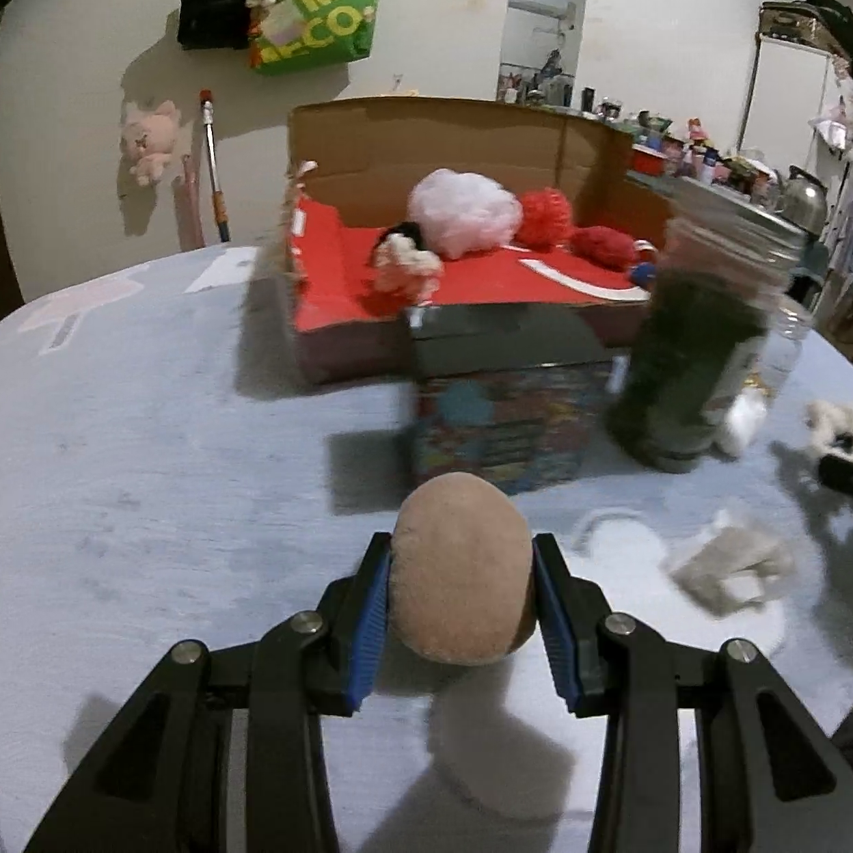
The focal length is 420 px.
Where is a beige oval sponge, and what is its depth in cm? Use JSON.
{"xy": [463, 551], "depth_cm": 10.2}
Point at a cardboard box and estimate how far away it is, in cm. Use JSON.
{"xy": [372, 147], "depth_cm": 32.4}
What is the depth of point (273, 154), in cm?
95.3
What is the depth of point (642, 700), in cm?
5.5
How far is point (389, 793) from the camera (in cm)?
8.6
